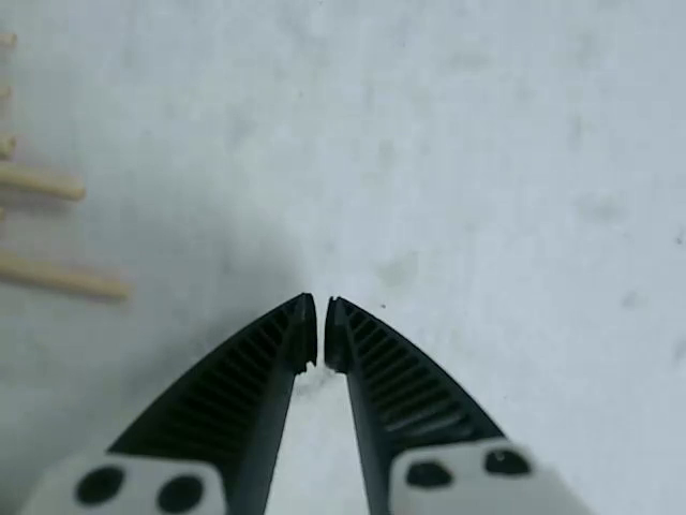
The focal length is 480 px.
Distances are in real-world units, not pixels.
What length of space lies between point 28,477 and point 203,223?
0.085m

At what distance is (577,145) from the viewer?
0.628 ft

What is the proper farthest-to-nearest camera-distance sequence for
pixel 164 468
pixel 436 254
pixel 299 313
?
pixel 436 254
pixel 299 313
pixel 164 468

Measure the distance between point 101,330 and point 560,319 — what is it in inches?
6.33

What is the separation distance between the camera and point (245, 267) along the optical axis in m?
0.153

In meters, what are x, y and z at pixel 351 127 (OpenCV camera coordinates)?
(-0.001, -0.044, 0.164)

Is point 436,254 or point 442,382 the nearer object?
point 442,382

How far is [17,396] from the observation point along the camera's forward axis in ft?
0.437

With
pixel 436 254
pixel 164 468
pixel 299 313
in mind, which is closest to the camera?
pixel 164 468

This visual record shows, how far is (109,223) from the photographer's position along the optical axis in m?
0.141

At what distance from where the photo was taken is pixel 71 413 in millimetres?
137

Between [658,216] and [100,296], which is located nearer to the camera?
[100,296]

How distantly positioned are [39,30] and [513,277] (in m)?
0.172

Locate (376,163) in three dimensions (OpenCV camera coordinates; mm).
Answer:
(8, -33, 166)

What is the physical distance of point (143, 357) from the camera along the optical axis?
0.143m

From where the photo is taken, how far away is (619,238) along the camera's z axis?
7.77 inches

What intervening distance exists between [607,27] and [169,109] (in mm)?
173

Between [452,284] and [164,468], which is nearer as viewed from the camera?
[164,468]

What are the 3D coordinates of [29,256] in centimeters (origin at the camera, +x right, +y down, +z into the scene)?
(-9.0, 0.0, 13.5)

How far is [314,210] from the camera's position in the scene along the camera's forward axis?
0.524ft

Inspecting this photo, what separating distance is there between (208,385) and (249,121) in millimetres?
88

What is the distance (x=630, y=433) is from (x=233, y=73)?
206 mm

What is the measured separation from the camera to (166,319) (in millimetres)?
145
